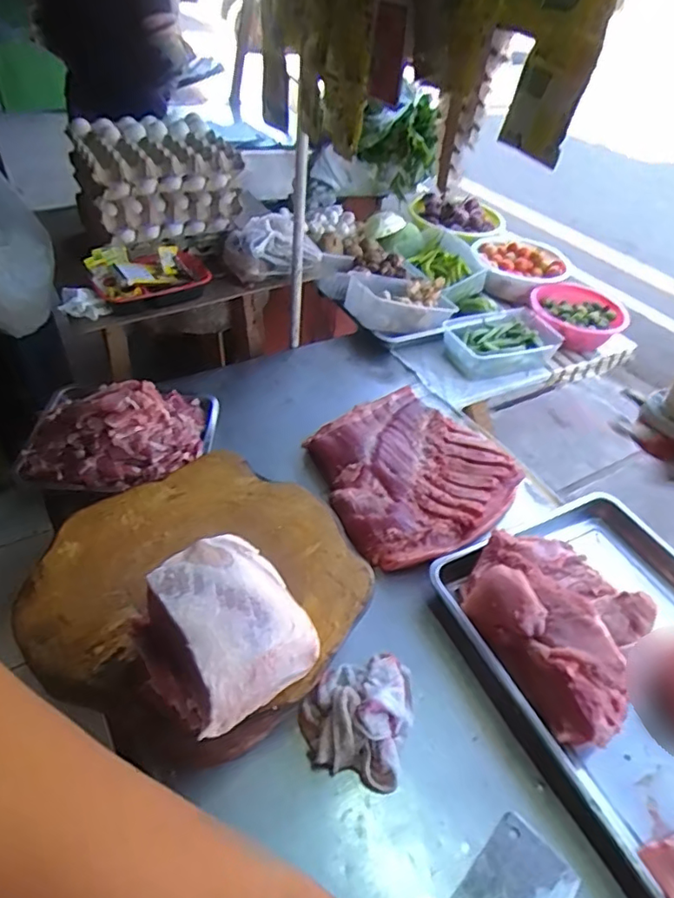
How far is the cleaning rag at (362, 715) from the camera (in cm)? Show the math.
Endpoints: (380, 653), (380, 794)
Real span ≈ 17.7 cm
Apparent span = 794 - 653 = 141 px
Focal length ≈ 550 px
Depth = focal length × real span / apparent span = 550 × 17.7 / 141 = 69.0 cm
